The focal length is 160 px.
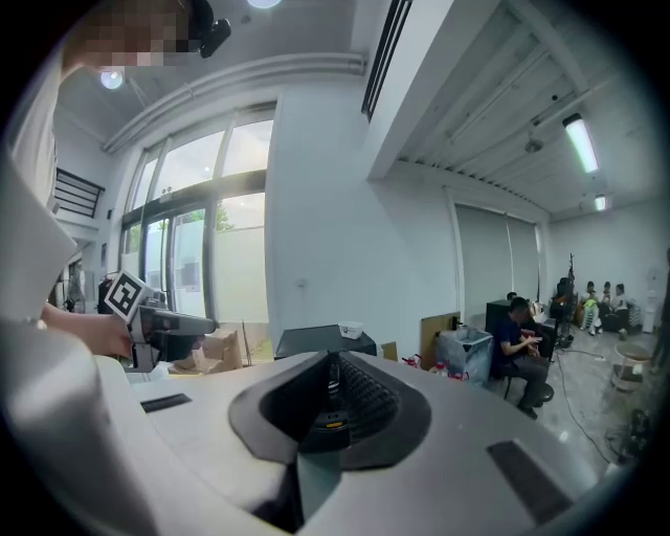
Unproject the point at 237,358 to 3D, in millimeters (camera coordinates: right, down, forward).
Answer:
(-1180, 1047, 1602)

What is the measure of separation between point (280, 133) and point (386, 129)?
4.976ft

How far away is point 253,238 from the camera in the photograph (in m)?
1.94

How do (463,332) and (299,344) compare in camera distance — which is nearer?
(299,344)

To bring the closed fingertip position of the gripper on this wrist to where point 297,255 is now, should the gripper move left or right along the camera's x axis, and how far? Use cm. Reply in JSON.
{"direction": "left", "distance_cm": 38.2}

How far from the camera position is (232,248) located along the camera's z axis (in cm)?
191.6

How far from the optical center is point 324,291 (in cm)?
165.3

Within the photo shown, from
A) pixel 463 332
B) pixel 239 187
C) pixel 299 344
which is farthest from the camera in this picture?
pixel 239 187

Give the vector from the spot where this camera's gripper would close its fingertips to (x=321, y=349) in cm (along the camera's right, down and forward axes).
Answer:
(-6.8, 40.0, 77.0)

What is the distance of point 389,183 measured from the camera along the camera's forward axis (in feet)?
5.83

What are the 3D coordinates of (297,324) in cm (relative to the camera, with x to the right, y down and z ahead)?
(-39.1, 55.3, 161.7)

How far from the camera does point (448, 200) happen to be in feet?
6.07

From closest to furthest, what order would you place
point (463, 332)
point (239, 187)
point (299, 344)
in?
point (299, 344), point (463, 332), point (239, 187)

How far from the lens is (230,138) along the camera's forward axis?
77.57 inches

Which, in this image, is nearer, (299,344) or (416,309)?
(299,344)

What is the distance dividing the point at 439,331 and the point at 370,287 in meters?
1.10

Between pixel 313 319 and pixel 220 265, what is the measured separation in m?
1.49

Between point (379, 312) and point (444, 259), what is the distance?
111.7cm

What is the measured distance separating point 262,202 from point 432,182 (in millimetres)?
2380

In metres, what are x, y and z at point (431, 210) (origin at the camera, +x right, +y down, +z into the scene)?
(1.281, -0.807, 1.824)

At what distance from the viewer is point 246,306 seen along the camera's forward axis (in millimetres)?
1895

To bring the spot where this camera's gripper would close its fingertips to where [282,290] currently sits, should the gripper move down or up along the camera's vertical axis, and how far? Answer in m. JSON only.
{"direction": "down", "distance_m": 0.142}

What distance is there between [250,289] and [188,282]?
1064mm

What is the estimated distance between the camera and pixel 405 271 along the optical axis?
1747mm

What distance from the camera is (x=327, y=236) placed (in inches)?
66.07

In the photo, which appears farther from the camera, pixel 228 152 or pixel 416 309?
pixel 228 152

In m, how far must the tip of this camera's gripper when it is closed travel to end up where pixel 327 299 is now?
1.57
